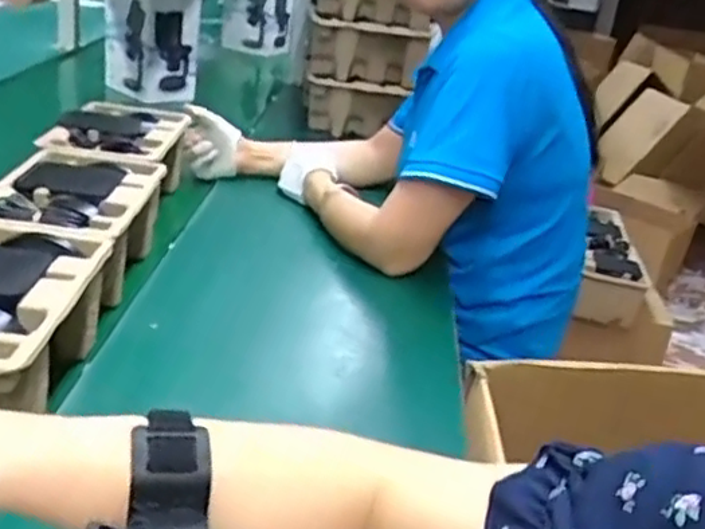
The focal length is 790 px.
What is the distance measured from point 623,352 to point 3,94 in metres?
1.571

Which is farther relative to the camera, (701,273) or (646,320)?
(701,273)

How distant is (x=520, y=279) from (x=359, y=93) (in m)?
0.656

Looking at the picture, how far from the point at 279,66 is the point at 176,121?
1.237 m

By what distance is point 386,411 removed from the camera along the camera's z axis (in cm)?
81.4

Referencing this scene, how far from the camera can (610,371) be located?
0.760m

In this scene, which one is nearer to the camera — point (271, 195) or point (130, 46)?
point (271, 195)

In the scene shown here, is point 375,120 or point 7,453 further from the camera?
point 375,120

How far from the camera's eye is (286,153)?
123.7 cm

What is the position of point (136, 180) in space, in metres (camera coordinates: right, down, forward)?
(-0.243, -0.094, 0.886)

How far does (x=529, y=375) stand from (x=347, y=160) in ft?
1.930

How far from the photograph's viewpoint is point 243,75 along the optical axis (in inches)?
92.18

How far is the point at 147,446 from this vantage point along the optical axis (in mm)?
356

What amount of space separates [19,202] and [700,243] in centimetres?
238.0

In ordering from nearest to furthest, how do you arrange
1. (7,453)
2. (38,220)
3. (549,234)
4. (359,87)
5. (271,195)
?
(7,453)
(38,220)
(549,234)
(271,195)
(359,87)

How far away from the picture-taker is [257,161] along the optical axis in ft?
4.098

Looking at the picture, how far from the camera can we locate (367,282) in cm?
95.8

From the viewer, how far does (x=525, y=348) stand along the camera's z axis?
105.9cm

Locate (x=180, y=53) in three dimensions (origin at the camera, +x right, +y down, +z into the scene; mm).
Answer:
(-351, -433, 1613)

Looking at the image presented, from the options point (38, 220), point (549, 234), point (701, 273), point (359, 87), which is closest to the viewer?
point (38, 220)

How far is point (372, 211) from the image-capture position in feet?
3.353

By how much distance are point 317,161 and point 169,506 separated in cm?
90.9

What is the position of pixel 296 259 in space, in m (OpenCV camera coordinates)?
(-0.070, -0.006, 0.982)
